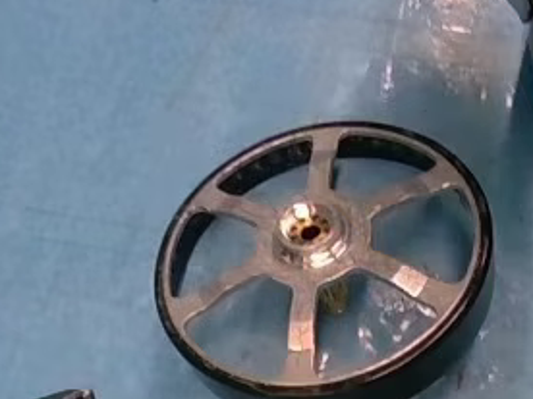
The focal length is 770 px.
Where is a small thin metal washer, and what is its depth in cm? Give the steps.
Pixel: (313, 239)
Endpoints: (155, 273), (493, 273)
Size in pixels = 493 - 155 = 338 px
Actual size ~ 8.0 cm
Distance = focal length * actual size / size in pixels = 770 * 8.0 / 338 = 18.2 cm
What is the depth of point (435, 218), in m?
0.193
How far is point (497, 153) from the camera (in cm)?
19.8
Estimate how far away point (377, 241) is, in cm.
19.4
